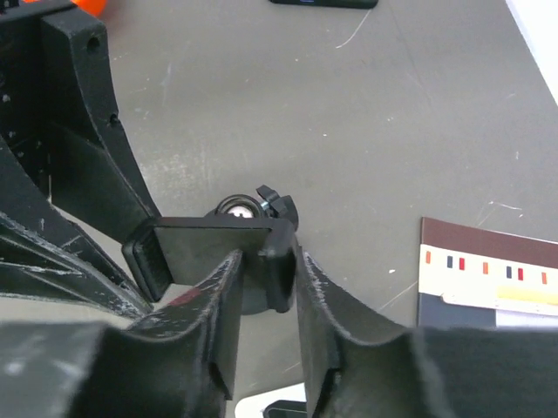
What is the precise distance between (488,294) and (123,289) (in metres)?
0.37

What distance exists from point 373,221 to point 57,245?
0.31m

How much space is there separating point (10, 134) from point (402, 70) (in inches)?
16.82

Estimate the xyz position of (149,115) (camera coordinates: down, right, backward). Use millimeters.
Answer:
(-106, -142, -374)

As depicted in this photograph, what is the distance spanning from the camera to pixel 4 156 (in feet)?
0.36

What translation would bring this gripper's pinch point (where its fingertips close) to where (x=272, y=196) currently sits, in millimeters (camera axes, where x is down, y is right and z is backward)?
(-29, 0, -45)

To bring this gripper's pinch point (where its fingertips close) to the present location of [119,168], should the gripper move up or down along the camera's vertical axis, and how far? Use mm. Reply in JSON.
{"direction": "up", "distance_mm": 40}

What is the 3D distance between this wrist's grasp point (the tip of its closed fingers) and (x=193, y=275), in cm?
3.9

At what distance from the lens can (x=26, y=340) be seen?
3.3 centimetres

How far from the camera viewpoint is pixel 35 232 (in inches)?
4.66

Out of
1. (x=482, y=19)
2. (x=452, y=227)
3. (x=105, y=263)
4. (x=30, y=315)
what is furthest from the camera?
(x=482, y=19)

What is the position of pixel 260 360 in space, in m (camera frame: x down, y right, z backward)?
(0.141, -0.018, -0.323)

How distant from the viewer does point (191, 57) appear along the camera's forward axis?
400 millimetres

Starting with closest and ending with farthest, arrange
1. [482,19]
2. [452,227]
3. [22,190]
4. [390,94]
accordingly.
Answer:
1. [22,190]
2. [452,227]
3. [390,94]
4. [482,19]

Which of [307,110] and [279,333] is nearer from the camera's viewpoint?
[279,333]

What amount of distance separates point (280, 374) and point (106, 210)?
234mm

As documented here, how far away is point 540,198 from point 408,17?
11.36 inches

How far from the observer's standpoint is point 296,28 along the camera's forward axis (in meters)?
0.43

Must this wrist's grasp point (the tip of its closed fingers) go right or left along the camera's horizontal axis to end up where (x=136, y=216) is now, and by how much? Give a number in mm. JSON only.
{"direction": "left", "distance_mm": 65}

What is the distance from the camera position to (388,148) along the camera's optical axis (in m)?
0.40

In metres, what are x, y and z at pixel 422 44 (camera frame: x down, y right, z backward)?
(-0.222, 0.190, -0.449)

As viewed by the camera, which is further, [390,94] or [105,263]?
[390,94]

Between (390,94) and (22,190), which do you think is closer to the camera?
(22,190)

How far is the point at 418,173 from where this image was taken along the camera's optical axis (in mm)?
397

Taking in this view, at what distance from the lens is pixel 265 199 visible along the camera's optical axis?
0.19 meters

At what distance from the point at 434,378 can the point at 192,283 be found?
0.14 meters

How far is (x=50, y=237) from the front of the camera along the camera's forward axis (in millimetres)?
123
